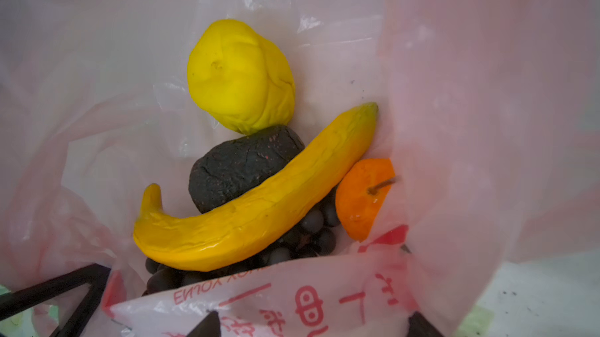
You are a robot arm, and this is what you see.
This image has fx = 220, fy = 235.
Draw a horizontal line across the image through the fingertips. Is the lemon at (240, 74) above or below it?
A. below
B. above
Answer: B.
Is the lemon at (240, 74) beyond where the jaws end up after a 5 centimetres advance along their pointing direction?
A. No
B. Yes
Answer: B.
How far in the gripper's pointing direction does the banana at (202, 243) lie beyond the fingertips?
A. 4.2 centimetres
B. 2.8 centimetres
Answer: A.
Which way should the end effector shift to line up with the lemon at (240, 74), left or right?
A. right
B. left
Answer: B.
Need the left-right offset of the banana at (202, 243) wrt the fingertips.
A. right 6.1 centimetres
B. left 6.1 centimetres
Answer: B.
